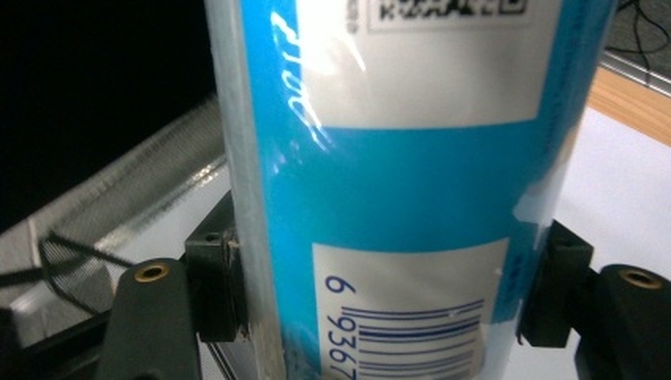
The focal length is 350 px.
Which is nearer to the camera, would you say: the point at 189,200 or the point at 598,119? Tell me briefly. The point at 598,119, by the look of it.
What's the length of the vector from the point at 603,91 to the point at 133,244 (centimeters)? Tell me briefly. It's about 56.8 centimetres.
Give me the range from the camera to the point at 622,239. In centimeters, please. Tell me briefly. 28.3 centimetres or so.
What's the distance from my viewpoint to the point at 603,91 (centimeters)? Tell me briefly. Roughly 37.3 centimetres.
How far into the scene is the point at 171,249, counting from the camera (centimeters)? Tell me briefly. Close to 39.7 centimetres.
